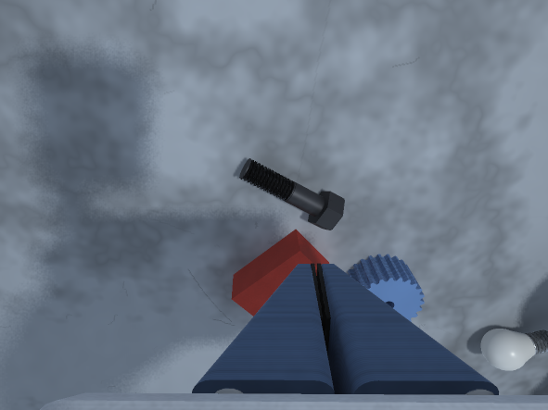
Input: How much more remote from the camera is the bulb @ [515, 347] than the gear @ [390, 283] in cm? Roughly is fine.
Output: 3 cm.
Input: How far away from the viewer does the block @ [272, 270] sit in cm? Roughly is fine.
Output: Roughly 16 cm.
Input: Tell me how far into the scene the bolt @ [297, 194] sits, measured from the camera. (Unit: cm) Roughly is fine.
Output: Somewhere near 15 cm.
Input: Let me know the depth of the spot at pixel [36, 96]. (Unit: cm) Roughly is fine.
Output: Looks like 14 cm.
